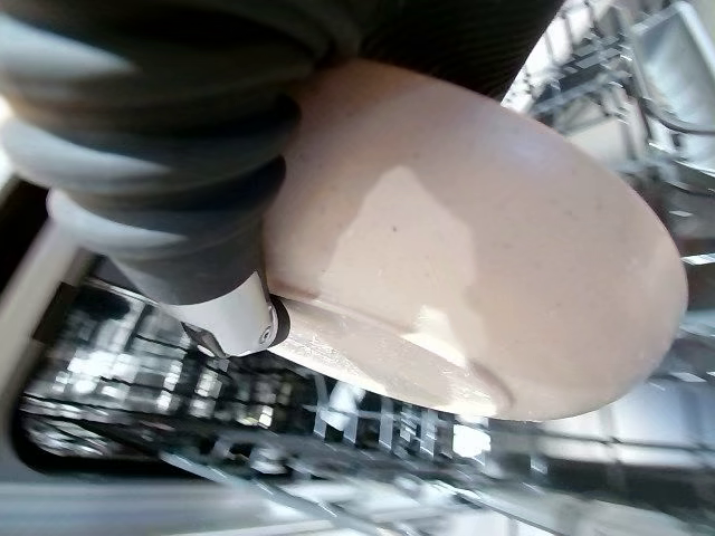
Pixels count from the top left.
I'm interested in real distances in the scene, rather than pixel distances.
### How far is the point at [363, 276] from the point at [618, 283]?
6.1 cm.

### Find the depth of the point at [530, 256].
8.1 cm.

### Camera distance of the point at [537, 241]?
8.0 cm.

### Let me know the depth of the point at [618, 283].
8.5 cm.

### Which of these two is further from the camera: the point at [82, 147], the point at [637, 294]?
The point at [637, 294].

### what is distance between the point at [530, 256] and the point at [534, 192]
1.4 cm.

### how far is the point at [537, 241] from the point at [82, 147] in real life
8.7 cm.

### What's the camera depth reading for the point at [534, 192]?
7.7 cm.

